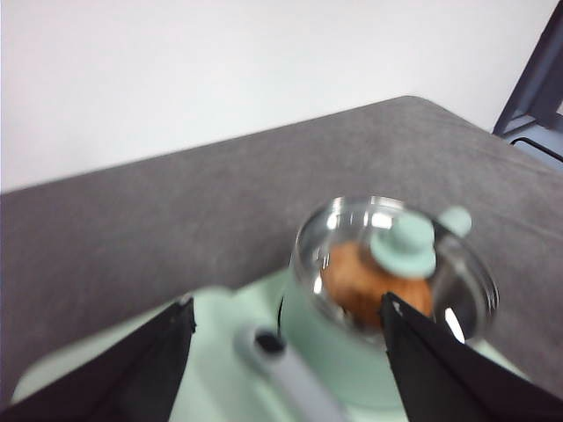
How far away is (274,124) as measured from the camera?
73.2 centimetres

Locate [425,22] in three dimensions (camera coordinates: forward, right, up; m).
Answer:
(0.833, 0.284, 0.393)

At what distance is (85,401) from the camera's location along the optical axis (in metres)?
0.072

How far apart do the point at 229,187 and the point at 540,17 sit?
1.133 meters

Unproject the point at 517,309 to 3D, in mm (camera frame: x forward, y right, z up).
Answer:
(492, 281, -121)

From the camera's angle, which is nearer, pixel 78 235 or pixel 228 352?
pixel 228 352

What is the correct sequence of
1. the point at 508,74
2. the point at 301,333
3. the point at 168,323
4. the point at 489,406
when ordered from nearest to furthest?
the point at 489,406, the point at 168,323, the point at 301,333, the point at 508,74

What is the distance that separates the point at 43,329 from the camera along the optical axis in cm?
37.3

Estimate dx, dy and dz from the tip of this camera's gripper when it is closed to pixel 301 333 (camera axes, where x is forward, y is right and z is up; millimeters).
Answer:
(169, 9, -60)

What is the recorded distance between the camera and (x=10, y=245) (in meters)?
0.439

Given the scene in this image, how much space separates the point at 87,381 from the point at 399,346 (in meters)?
0.073

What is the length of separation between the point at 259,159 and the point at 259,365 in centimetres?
43.2

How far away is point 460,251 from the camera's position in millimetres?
336

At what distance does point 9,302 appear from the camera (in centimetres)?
38.7

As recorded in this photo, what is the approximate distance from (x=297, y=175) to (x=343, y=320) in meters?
0.393

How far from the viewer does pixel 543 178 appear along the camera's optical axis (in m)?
0.751

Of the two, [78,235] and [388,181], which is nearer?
[78,235]

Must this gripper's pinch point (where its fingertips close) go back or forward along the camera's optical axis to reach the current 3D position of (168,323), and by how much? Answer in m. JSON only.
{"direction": "back", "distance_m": 0.022}

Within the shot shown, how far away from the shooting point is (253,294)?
1.240 ft

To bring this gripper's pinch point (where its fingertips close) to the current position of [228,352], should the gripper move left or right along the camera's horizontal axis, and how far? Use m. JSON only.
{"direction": "left", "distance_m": 0.045}

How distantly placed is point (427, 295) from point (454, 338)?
23.4 centimetres

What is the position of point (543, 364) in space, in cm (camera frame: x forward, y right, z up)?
(43.6, 27.8, -16.7)

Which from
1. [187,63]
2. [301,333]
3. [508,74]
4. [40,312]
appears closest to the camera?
[301,333]

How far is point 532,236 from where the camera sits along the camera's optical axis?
61.2cm

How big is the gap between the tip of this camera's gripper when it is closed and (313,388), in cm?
14.1

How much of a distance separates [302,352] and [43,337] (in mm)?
244

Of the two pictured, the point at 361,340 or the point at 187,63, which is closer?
the point at 361,340
